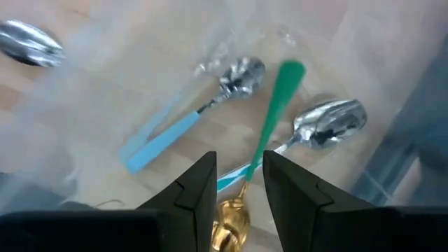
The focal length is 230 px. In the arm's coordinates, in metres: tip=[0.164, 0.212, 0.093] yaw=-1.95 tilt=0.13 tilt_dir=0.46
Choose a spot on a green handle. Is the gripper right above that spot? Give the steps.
Green handle: pixel (275, 115)
Spot straight below the gripper: (245, 114)
Offset right in the image ≈ 0.027 m
Offset up in the image ≈ -0.001 m
Image right, in the arm's axes = (cos(yaw), sin(yaw)) = (cos(-1.95), sin(-1.95)) = (-0.370, -0.929)
Image up, in the arm's axes = (-sin(yaw), cos(yaw)) = (0.929, -0.370)
Move = offset right × image right + offset up × image up = 0.027 × (-0.370, -0.929) + (-0.001) × (0.929, -0.370) = (-0.011, -0.025) m
Target = tip + move = (0.164, 0.212) + (-0.011, -0.025) = (0.153, 0.187) m
Length of the move = √((-0.011)² + (-0.025)²) = 0.027 m
Lined up (within 0.02 m)? 0.027 ≥ 0.02, so no
